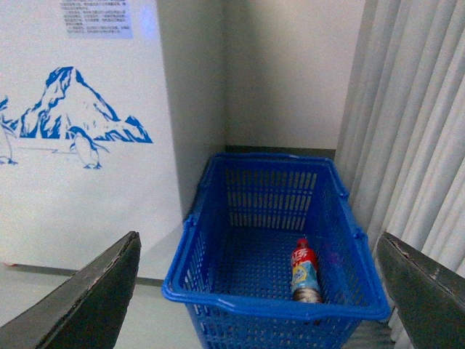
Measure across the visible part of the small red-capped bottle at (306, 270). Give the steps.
Real size: about 6.3 cm
Edges: (292, 272), (318, 269)
Apparent size = sqrt((318 - 292)^2 + (272 - 269)^2) = 26 px
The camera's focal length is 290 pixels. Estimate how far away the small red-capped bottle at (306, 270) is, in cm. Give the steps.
Depth = focal length * real size / apparent size = 290 * 6.3 / 26 = 70.3 cm
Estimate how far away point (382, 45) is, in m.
0.646
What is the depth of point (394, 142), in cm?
59.5
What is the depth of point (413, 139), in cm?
52.4
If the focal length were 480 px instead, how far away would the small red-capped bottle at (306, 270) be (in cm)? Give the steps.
Depth = focal length * real size / apparent size = 480 * 6.3 / 26 = 116.3 cm
